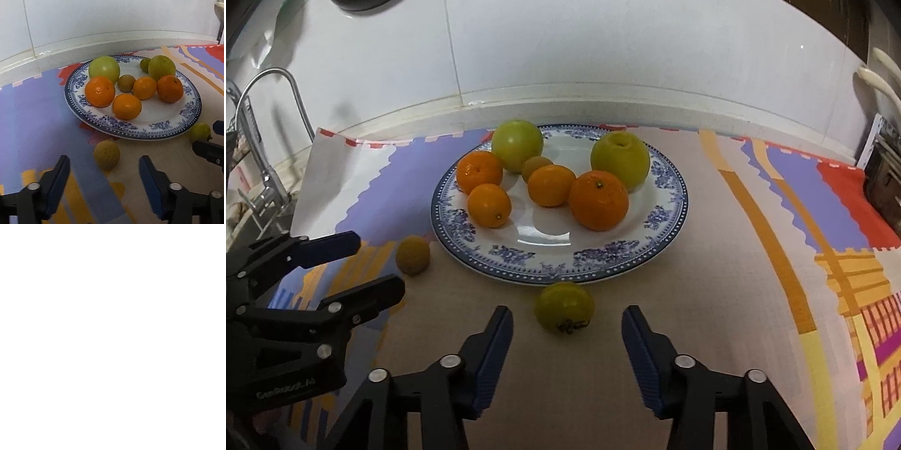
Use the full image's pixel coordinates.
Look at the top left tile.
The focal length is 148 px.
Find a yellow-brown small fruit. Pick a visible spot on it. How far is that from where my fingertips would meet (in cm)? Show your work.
Where the fingertips would meet: at (104, 158), depth: about 13.1 cm
Yellow-brown small fruit: at (107, 154), depth: about 13.3 cm
Forward = object depth - fingertip depth = 13.3 - 13.1 = 0.2 cm
Right of the fingertips: about 0.3 cm
Down from the fingertips: about -0.4 cm
Straight-line distance = sqrt(forward^2 + right^2 + down^2) = sqrt(0.2^2 + 0.3^2 + (-0.4)^2) = 0.5 cm
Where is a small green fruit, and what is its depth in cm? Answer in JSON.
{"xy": [199, 132], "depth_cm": 14.4}
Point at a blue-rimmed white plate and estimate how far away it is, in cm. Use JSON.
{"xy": [168, 131], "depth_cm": 15.9}
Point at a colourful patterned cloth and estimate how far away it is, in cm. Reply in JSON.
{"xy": [15, 125], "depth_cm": 18.5}
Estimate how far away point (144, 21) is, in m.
0.291
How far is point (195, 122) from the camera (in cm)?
16.6
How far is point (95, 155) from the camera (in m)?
0.136
